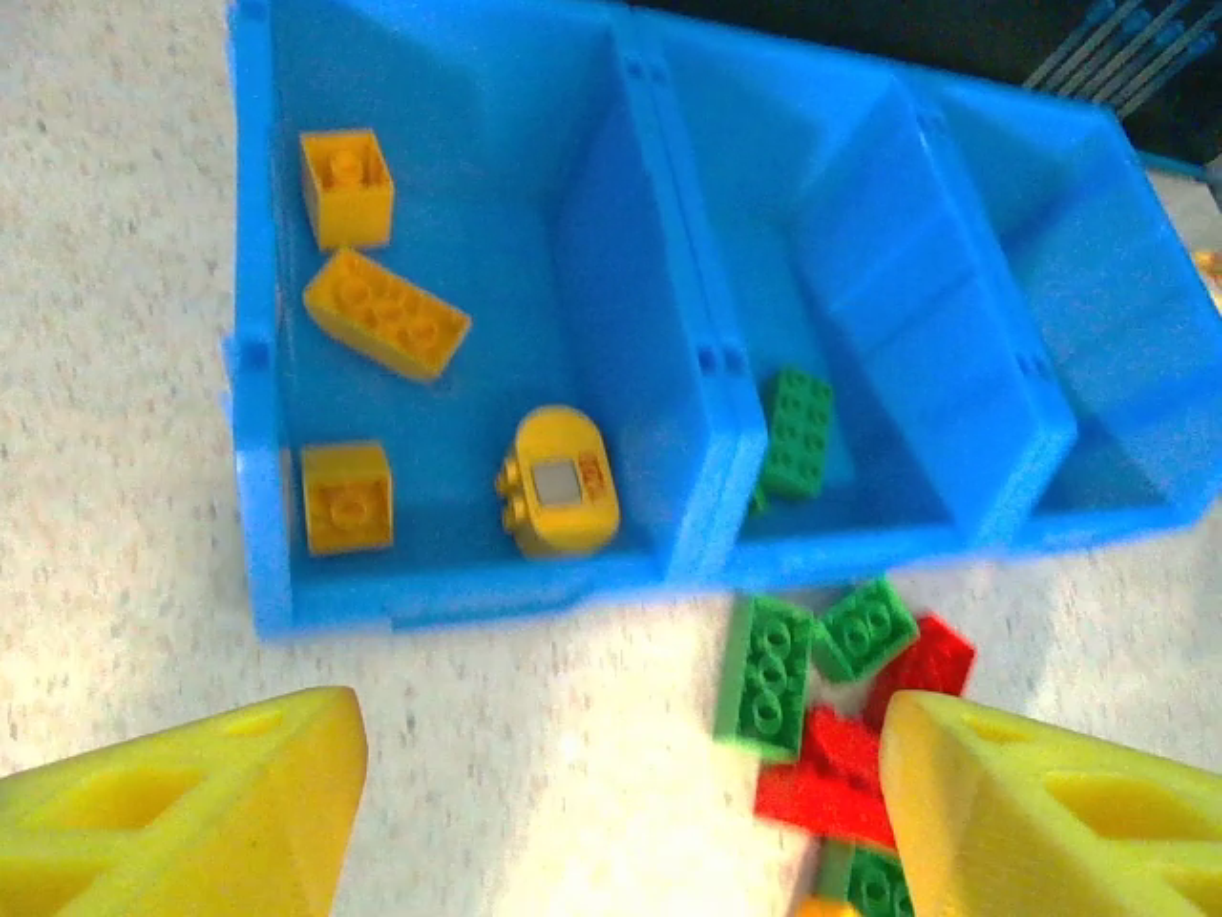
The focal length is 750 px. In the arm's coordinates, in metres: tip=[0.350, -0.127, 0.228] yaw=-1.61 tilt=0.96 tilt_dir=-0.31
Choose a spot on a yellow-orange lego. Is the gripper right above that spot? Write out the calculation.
Yellow-orange lego: at (367, 306)
Where the gripper would land: (419, 779)
Offset right in the picture ≈ -0.046 m
Offset up in the picture ≈ 0.185 m
Picture right, in the arm's axes = (cos(yaw), sin(yaw)) = (cos(-1.61), sin(-1.61)) = (-0.039, -0.999)
Picture up, in the arm's axes = (-sin(yaw), cos(yaw)) = (0.999, -0.039)
Move = offset right * picture right + offset up * picture up = -0.046 * (-0.039, -0.999) + 0.185 * (0.999, -0.039) = (0.187, 0.039) m
Goal = tip + move = (0.350, -0.127) + (0.187, 0.039) = (0.537, -0.088) m
Distance to move = sqrt(0.187^2 + 0.039^2) = 0.191 m
Lined up (within 0.02 m)? 0.191 >= 0.02, so no
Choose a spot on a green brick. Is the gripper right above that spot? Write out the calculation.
Green brick: at (867, 629)
Where the gripper would land: (419, 779)
Offset right in the picture ≈ 0.195 m
Offset up in the picture ≈ 0.067 m
Picture right, in the arm's axes = (cos(yaw), sin(yaw)) = (cos(-1.61), sin(-1.61)) = (-0.039, -0.999)
Picture up, in the arm's axes = (-sin(yaw), cos(yaw)) = (0.999, -0.039)
Move = offset right * picture right + offset up * picture up = 0.195 * (-0.039, -0.999) + 0.067 * (0.999, -0.039) = (0.059, -0.197) m
Goal = tip + move = (0.350, -0.127) + (0.059, -0.197) = (0.409, -0.324) m
Distance to move = sqrt(0.059^2 + (-0.197)^2) = 0.206 m
Lined up (within 0.02 m)? 0.206 >= 0.02, so no
